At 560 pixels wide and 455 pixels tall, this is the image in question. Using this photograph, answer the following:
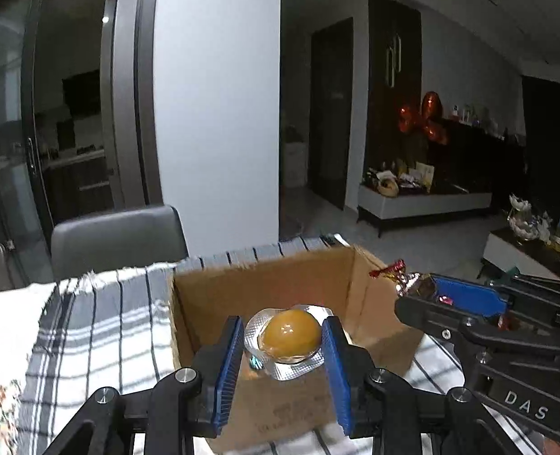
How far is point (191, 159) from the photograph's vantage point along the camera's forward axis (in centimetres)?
124.7

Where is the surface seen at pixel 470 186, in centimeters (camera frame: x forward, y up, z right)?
(278.7, 55.5, 231.3)

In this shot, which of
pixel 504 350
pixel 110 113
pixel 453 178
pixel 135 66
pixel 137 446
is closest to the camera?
pixel 504 350

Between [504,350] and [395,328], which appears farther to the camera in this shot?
[395,328]

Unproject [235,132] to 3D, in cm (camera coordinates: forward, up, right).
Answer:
(126.8, 46.1, -21.2)

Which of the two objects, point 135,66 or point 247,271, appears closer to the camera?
point 247,271

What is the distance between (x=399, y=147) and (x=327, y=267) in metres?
2.519

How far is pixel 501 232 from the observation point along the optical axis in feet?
5.154

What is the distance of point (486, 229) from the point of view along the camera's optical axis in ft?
8.614

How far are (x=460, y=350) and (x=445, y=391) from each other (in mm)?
290

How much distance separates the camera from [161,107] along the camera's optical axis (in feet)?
3.606

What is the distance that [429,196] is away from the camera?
7.735ft

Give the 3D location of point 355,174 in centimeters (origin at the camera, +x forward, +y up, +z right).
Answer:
(263.8, 53.6, 74.0)

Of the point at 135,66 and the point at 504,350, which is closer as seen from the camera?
the point at 504,350

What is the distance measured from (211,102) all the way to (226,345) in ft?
4.194

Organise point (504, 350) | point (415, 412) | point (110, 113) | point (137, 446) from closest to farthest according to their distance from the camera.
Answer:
point (415, 412) < point (504, 350) < point (137, 446) < point (110, 113)

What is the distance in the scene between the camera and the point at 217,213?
1400 millimetres

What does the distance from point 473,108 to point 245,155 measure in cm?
308.3

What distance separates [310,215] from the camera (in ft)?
9.111

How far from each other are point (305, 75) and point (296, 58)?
0.270 m

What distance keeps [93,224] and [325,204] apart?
2712 mm

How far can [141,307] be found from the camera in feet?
1.472

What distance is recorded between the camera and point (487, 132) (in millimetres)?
2668
